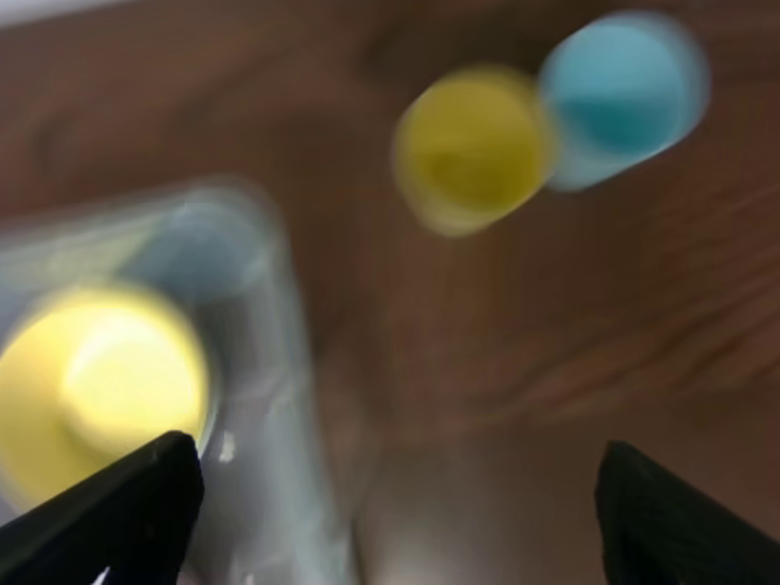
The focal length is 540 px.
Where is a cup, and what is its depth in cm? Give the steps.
Position in the image: (624, 79)
Endpoints: (582, 30), (645, 156)
Size in the image = sqrt((645 - 582)^2 + (156 - 30)^2) = 141 px
Real size ≈ 7.5 cm
Distance = focal length * real size / size in the image = 540 * 7.5 / 141 = 28.7 cm
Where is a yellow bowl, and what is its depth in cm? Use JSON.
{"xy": [101, 373], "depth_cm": 29.0}
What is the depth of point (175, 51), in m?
0.375
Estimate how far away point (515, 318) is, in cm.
34.7
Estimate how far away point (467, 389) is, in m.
0.343
